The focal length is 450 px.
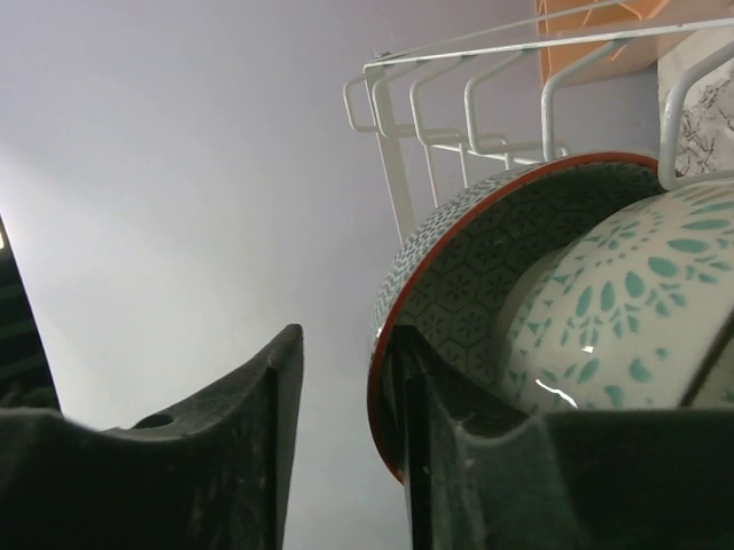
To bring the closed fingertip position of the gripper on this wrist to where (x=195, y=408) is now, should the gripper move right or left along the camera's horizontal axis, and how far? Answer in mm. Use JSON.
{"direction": "left", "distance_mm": 24}

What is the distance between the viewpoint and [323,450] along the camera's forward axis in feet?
2.02

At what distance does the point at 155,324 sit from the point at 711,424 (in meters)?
0.71

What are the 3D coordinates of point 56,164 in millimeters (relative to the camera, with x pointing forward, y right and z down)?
(653, -457, -165)

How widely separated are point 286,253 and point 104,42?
36.9cm

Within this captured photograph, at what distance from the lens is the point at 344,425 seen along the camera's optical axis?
597 mm

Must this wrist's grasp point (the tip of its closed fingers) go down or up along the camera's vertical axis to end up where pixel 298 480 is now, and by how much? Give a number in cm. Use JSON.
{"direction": "down", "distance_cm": 27.1}

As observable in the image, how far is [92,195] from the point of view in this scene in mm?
644

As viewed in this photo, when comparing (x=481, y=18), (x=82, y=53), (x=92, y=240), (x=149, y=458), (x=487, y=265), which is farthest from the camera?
(x=92, y=240)

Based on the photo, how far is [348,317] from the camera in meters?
0.56

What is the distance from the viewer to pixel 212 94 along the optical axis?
0.56m

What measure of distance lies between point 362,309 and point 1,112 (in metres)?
0.62

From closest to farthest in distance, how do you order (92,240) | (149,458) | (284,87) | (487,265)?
1. (149,458)
2. (487,265)
3. (284,87)
4. (92,240)

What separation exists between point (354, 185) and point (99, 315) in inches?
18.25

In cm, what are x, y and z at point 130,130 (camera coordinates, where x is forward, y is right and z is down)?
(60.1, -32.1, -19.8)

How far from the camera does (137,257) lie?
642mm

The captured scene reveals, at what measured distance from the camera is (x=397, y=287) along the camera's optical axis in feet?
0.43

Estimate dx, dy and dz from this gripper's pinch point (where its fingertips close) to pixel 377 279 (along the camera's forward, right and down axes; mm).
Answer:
(393, 17, -16)

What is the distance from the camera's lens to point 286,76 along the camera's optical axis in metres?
0.52

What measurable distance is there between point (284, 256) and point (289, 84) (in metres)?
0.20

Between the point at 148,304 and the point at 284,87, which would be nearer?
the point at 284,87

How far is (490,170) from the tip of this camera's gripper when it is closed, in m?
0.38

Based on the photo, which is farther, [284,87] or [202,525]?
[284,87]

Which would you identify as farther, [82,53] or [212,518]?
[82,53]

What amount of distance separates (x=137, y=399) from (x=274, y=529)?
70.5 cm

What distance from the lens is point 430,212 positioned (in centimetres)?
50.8

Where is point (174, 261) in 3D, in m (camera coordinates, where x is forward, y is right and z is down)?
(0.623, -0.269, -0.021)
